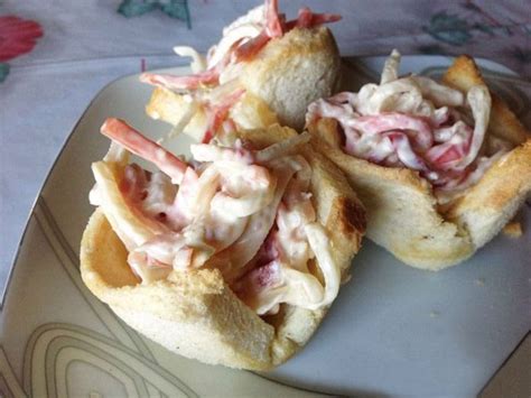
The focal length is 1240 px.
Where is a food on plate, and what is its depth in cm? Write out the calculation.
Position in the image: (220, 242)
Edges: (85, 231), (354, 253)
Apparent span = sqrt((354 - 85)^2 + (253 - 231)^2) = 270 px
True span ≈ 7.4 cm
Depth = focal length * true span / apparent span = 1240 * 7.4 / 270 = 34.0 cm
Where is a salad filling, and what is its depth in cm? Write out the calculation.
Position in the image: (219, 218)
Edges: (93, 166), (337, 265)
Apparent span = sqrt((337 - 93)^2 + (265 - 166)^2) = 263 px
True span ≈ 7.2 cm
Depth = focal length * true span / apparent span = 1240 * 7.2 / 263 = 33.9 cm
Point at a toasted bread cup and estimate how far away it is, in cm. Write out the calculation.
Position in the image: (206, 293)
Edges: (121, 317), (363, 230)
Apparent span = sqrt((363 - 121)^2 + (317 - 230)^2) = 257 px
True span ≈ 7.0 cm
Depth = focal length * true span / apparent span = 1240 * 7.0 / 257 = 33.8 cm
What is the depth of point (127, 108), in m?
0.42
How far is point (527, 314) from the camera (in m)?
0.37
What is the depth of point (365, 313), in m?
0.37
